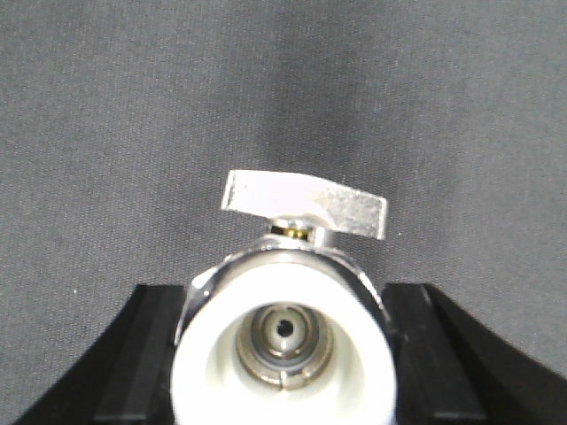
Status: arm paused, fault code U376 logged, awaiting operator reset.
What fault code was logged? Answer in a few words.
Fault code U376
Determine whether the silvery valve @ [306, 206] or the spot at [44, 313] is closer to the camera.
the silvery valve @ [306, 206]
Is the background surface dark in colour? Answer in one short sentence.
Yes, the background surface is dark grey.
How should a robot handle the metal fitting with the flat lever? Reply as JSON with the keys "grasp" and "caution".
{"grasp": "hold it firmly by its body", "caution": "avoid turning or knocking the lever"}
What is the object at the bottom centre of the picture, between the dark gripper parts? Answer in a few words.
A silvery metal valve
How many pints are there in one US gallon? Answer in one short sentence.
There are 8 pints in one US gallon.
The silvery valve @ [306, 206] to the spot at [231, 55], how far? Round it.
18cm
